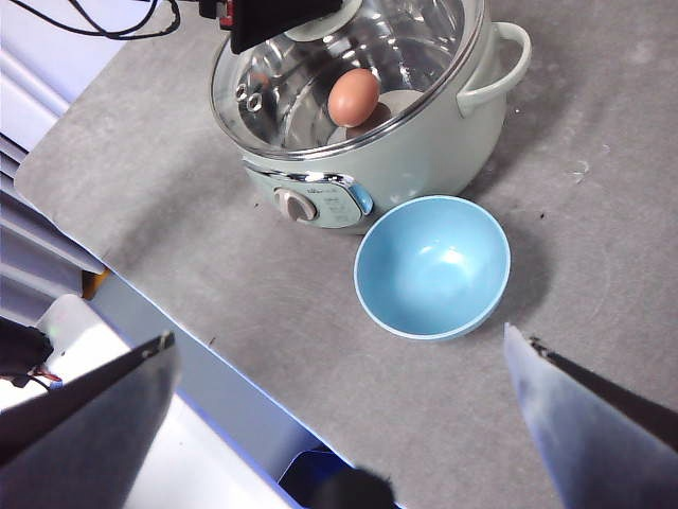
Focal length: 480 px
Taking depth into account, what's the distance between the surface at (153, 176) and the small blue bowl-shaped plate at (432, 265) in millimeters? A rough figure will do.
It comes to 407 mm.
what is distance of the brown egg at (354, 97) to the camera
I need it in millimeters. A rough figure will do.
430 mm.
The surface at (208, 435) vs the surface at (1, 235): is the first one nearer the camera?
yes
Can you measure the brown egg at (354, 97) to the surface at (208, 435) in millimeters? A rough figure will do.
Somewhere around 335 mm.
Which of the small blue bowl-shaped plate at (432, 265) or the surface at (458, 69) is the shorter distance from the camera?
The surface at (458, 69) is in front.
